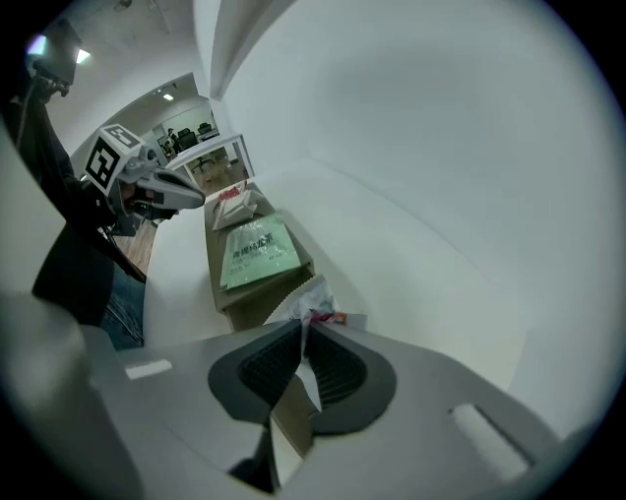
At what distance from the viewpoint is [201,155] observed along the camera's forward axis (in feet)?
4.304

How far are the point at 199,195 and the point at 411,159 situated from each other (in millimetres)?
382

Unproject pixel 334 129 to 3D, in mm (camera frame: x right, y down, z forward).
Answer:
(63, -346, 355)

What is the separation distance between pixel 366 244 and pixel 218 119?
3.718m

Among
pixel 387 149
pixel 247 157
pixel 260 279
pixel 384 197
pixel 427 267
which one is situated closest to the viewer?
pixel 260 279

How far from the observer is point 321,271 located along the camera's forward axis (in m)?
0.234

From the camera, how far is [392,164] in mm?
276

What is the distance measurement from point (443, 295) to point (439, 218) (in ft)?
0.490

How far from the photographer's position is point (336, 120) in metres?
0.330

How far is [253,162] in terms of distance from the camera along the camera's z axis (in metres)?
1.560

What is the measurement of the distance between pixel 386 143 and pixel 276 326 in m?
0.371

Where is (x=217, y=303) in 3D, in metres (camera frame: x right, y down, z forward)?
(-0.102, 0.058, 0.138)

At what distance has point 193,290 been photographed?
0.741ft

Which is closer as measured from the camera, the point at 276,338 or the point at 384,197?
the point at 276,338

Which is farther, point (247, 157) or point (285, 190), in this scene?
point (247, 157)

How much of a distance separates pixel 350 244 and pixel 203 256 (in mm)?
301

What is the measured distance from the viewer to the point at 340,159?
16.00 inches

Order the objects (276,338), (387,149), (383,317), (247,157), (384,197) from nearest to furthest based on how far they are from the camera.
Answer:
(276,338) < (383,317) < (387,149) < (384,197) < (247,157)

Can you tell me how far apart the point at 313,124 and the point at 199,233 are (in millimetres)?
490

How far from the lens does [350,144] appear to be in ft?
1.115

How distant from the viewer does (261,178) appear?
457 mm

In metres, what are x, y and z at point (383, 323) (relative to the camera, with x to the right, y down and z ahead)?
(0.095, 0.099, 0.179)
